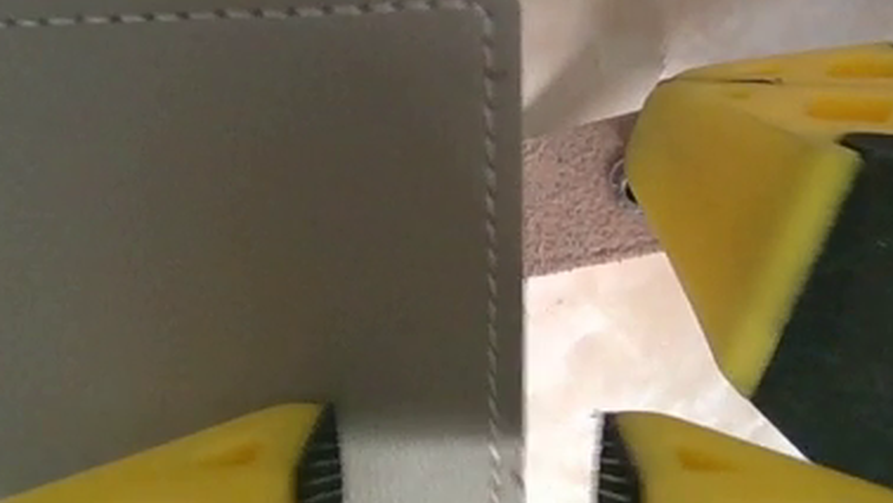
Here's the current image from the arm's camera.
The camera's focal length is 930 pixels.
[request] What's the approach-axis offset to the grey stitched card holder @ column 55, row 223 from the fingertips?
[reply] 8 millimeters or so.
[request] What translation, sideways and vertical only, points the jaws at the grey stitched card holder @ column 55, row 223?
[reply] About 41 millimeters left and 22 millimeters up.
